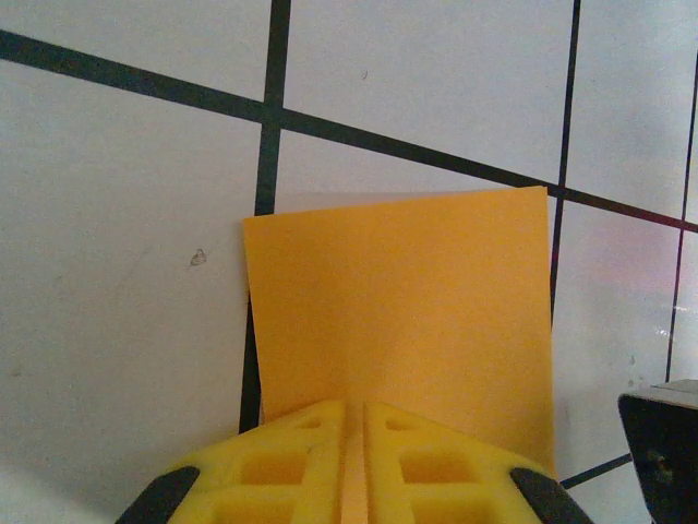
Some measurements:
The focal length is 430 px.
Depth to the paper at [399, 317], please. I need it in centimetres. Number only.
10.2
What's the length of the vector from the point at [192, 150] to the paper at [399, 317] in centimetres? Number only.
5.8
how far between the point at [562, 88] and the point at [444, 451]
I need it in centimetres. Number only.
11.9
Which lies at the greater depth: the point at [285, 454] or the point at [562, 88]?
point at [562, 88]
Estimate depth: the point at [444, 451]. I need it in centimetres. Number only.
7.1
Can you estimate how far the point at [476, 104] is from the point at [402, 170] in centimetres? Number only.
3.2
